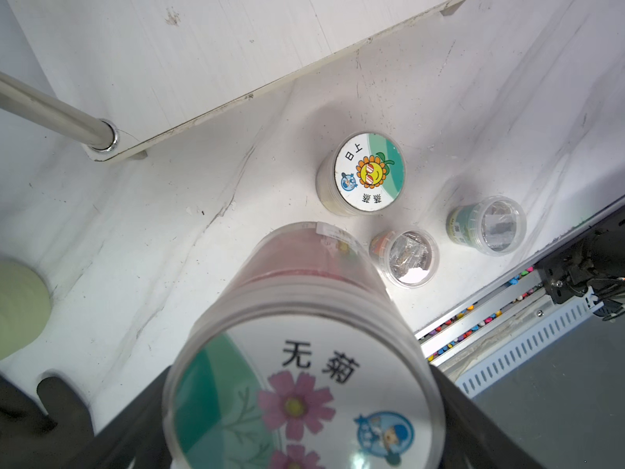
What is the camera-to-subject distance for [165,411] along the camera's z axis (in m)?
0.073

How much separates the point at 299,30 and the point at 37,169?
33.5 centimetres

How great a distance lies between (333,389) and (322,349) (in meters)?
0.010

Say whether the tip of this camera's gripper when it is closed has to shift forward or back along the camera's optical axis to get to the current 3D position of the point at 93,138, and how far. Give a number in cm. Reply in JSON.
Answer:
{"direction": "forward", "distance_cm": 13.0}

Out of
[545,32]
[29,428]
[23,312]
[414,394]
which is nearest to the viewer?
[414,394]

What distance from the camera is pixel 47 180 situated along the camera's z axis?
296 mm

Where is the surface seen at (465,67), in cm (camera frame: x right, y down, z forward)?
(21.9, -22.4, 38.3)

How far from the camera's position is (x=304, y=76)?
0.343 m

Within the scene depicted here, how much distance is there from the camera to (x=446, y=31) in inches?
14.78

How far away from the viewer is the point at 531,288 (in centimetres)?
42.4

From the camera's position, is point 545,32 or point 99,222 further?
point 545,32

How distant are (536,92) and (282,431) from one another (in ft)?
1.773

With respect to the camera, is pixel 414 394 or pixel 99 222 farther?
pixel 99 222

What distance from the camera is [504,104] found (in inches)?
15.63

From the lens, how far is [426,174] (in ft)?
1.249

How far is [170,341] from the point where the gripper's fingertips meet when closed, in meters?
0.304

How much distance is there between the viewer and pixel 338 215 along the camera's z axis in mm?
351

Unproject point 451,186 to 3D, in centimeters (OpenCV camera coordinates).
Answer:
(20.0, -6.6, 38.8)

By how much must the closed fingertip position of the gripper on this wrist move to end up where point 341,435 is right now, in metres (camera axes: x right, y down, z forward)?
(0.012, 0.001, -0.024)

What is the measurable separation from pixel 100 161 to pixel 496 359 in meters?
0.574

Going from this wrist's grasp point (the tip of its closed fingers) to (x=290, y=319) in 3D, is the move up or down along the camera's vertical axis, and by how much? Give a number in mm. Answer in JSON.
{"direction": "up", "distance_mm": 30}

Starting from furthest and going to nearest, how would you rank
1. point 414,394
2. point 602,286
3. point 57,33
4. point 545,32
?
1. point 602,286
2. point 545,32
3. point 57,33
4. point 414,394

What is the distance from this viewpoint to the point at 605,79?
1.396ft

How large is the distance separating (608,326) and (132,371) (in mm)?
718

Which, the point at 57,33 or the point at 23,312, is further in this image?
the point at 23,312

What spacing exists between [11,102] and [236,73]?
17.5cm

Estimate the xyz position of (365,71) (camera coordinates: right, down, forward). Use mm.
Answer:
(72, -207, 358)
